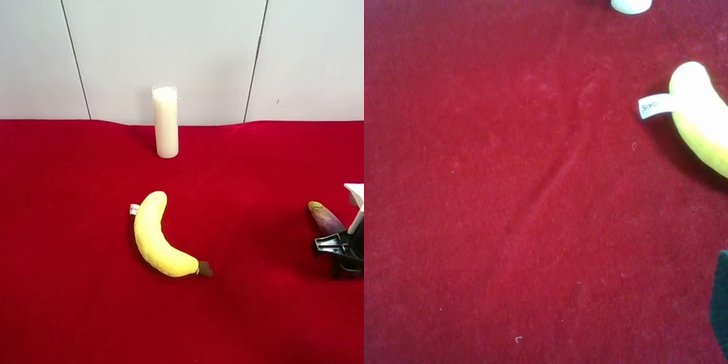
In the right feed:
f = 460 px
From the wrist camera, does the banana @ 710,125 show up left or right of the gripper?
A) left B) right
B) right
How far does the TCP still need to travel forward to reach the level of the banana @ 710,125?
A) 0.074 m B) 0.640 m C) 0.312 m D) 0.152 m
C) 0.312 m
